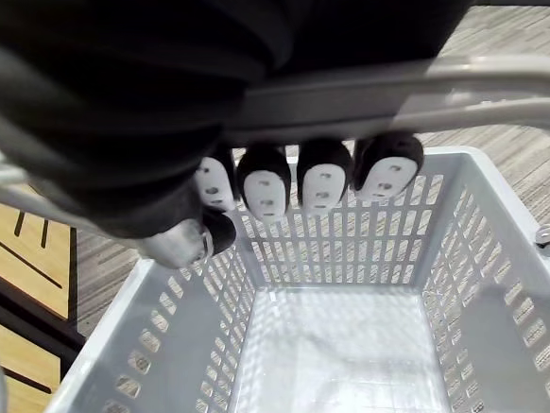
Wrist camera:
<question>Camera distance of point <490, 235> in cm?</question>
<answer>20.9 cm</answer>
<question>Point <359, 253>: more than 20 cm from the lens or not?</question>
<answer>yes</answer>
<question>I want to know how far point <138, 178> is from the camera. Answer in cm.</question>
<answer>6.2 cm</answer>
<question>Which is farther from the spot the photo was taken from, point <179, 281> or point <424, 77>?</question>
<answer>point <179, 281></answer>
<question>Distance of point <359, 253> relative to point <391, 283> in cm?</question>
<answer>7.5 cm</answer>
<question>I'm trying to tell which is farther from the camera, point <391, 283> or point <127, 183>.</question>
<answer>point <391, 283></answer>
<question>Distance, point <490, 235> to point <138, 178> in cm?</question>
<answer>23.9 cm</answer>
